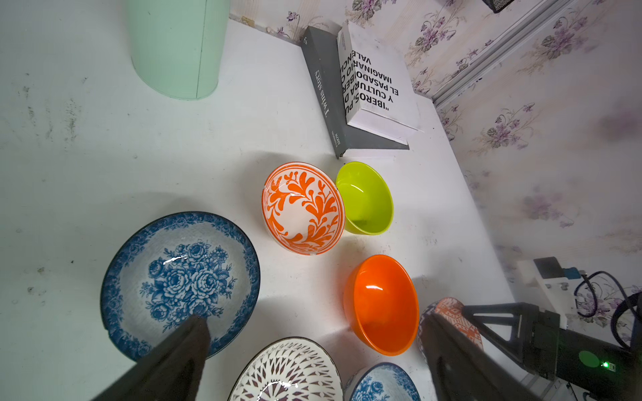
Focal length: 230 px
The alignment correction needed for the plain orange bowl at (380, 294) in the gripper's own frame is 93 mm to the right and 183 mm down.
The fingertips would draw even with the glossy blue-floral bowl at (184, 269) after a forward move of 115 mm.
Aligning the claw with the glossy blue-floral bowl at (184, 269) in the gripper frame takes 138 mm to the left and 80 mm down.
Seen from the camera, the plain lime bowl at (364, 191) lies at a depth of 392 mm.
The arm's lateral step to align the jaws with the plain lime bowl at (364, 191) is 83 mm to the right.
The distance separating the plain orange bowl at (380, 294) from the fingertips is 269 mm.
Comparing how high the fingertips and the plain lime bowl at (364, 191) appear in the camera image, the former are lower.
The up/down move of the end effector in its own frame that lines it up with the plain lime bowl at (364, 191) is 80 mm down.
